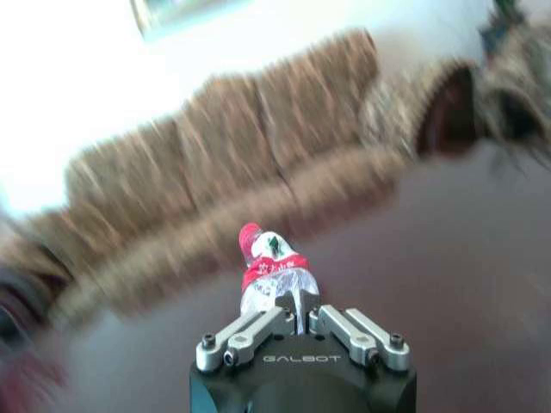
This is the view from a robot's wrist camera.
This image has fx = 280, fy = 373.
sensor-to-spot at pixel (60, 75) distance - 1.81 m
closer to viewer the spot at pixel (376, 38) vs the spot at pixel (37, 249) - the spot at pixel (37, 249)
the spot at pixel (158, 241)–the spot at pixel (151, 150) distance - 0.48 m
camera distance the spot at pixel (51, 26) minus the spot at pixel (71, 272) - 0.52 m
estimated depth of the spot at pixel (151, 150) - 1.66 m
